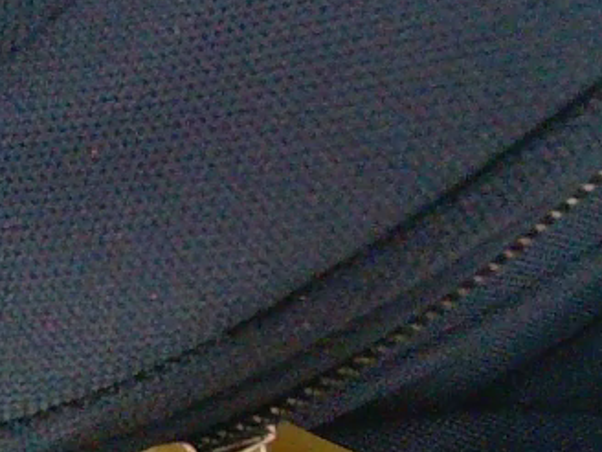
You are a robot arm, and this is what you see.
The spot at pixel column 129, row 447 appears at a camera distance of 63 mm.
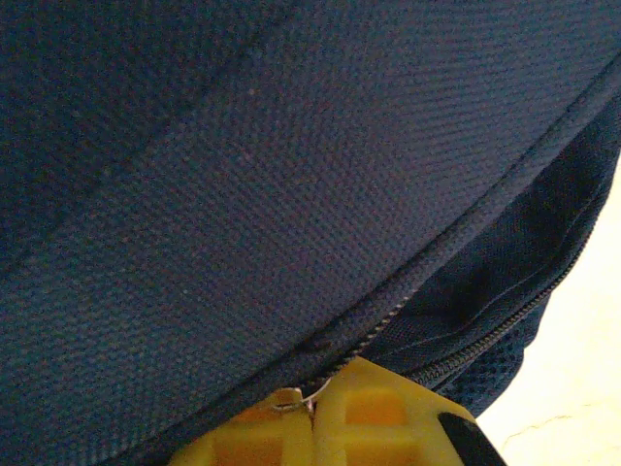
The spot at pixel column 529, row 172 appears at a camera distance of 61 mm.
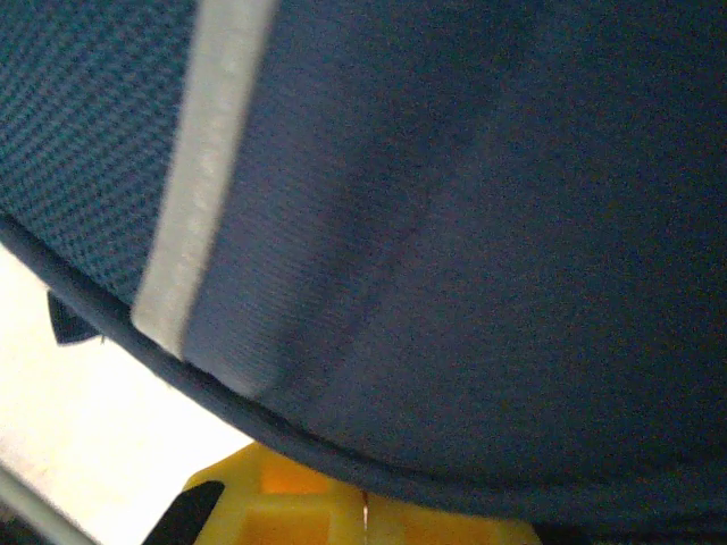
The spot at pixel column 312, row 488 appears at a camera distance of 72 mm.
